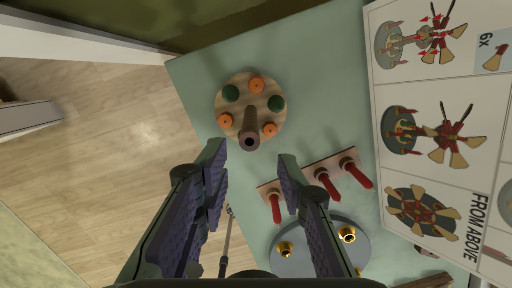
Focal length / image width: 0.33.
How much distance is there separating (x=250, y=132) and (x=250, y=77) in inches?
5.87

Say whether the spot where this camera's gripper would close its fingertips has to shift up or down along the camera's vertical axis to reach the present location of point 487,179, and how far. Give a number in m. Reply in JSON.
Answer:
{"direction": "down", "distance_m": 0.021}

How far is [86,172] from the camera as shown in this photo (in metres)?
1.206

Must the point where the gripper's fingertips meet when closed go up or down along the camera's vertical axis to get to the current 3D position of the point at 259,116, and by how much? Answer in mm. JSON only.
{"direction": "up", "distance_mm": 68}

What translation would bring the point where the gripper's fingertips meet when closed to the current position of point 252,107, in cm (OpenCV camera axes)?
(-0.3, -7.8, 15.0)

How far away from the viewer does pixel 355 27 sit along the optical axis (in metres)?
0.270

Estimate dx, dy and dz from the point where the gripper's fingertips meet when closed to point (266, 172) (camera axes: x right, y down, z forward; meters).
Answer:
(0.023, 0.033, 0.226)

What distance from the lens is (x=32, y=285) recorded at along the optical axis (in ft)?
5.242

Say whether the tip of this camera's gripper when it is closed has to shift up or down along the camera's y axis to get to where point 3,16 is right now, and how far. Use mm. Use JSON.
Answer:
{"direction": "up", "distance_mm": 102}

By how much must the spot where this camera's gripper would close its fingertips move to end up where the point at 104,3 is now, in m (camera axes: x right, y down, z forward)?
(-0.126, -0.142, 0.026)

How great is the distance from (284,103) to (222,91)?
0.098 meters

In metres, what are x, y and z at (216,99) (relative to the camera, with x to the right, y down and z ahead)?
(-0.064, -0.072, 0.297)

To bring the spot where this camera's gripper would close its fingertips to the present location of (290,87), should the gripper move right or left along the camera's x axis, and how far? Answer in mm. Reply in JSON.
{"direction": "right", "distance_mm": 58}

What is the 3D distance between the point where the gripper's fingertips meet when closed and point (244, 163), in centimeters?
21.9

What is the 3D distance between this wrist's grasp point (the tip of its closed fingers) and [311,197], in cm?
4.9

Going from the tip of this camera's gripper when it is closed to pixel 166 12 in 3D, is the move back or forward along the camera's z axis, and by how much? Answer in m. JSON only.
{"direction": "forward", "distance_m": 0.081}

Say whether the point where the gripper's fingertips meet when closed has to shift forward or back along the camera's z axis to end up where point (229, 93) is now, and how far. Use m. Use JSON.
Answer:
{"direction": "forward", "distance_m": 0.120}

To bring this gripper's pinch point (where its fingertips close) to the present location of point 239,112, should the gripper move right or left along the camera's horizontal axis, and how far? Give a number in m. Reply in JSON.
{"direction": "left", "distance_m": 0.025}

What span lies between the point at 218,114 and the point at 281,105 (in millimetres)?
109

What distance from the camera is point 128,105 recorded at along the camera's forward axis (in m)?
1.052
